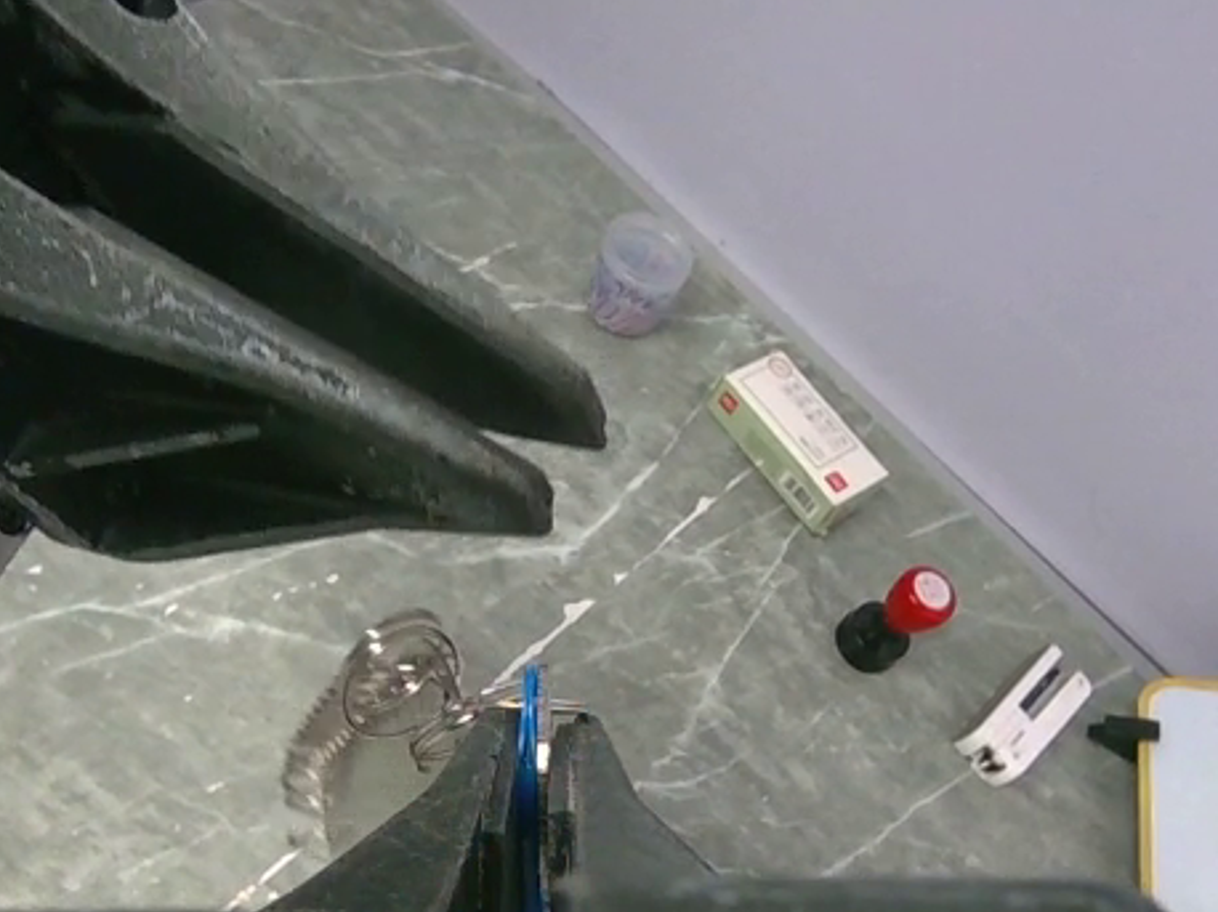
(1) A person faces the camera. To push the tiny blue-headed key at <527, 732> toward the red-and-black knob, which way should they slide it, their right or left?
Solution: Left
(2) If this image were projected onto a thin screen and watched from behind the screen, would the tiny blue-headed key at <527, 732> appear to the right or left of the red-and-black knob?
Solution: Right
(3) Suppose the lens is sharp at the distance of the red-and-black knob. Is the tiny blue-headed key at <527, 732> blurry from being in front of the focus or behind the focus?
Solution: In front of the focus
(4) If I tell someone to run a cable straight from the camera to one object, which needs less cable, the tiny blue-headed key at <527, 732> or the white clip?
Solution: The tiny blue-headed key
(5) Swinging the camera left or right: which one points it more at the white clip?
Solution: Right
